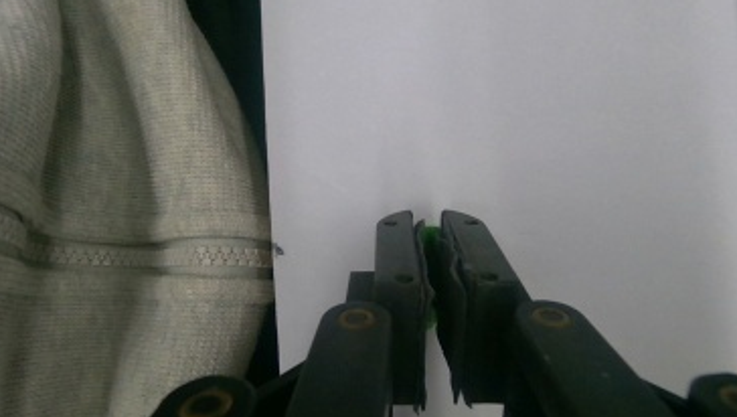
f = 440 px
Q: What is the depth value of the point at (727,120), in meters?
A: 0.109 m
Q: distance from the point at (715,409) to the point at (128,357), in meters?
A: 0.148 m
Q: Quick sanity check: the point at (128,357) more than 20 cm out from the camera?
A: nope
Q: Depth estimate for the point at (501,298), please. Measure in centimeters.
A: 7.1 cm
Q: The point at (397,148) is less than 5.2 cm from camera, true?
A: nope
